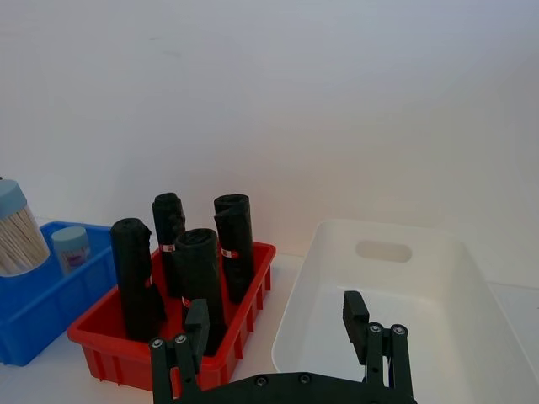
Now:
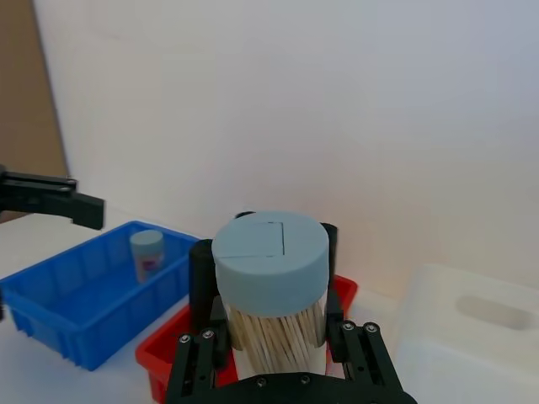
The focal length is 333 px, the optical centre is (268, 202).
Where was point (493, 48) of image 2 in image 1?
[357, 34]
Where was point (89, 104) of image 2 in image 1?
out of view
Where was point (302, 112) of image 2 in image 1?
[210, 98]
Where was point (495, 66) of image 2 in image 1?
[361, 49]
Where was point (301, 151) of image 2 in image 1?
[213, 135]
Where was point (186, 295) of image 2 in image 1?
[115, 281]
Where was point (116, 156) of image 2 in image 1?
[25, 159]
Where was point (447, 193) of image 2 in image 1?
[340, 159]
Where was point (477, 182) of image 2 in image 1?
[361, 147]
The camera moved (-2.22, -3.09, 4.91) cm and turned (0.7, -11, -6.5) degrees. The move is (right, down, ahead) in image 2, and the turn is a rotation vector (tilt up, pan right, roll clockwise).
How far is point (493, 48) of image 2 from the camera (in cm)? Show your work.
In image 1: (357, 34)
Lens distortion: small
Without the rotation = (357, 34) rotated by (-0.7, 11, 6.5) degrees = (450, 42)
Shift in x = 450 − 493 = -43 px
Pixels from centre = 450 − 268 = 182 px
Depth = (focal length × move right − pixels from centre × move ahead) ÷ shift = (333 × (-2.22) − 182 × 4.91) ÷ (-43) = (-739.26 − 893.62) ÷ (-43) = -1632.88 ÷ (-43) = 38.0 cm
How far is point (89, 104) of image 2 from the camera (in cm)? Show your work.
In image 1: out of view, so can't triangulate
Depth ≈ 74.5 cm
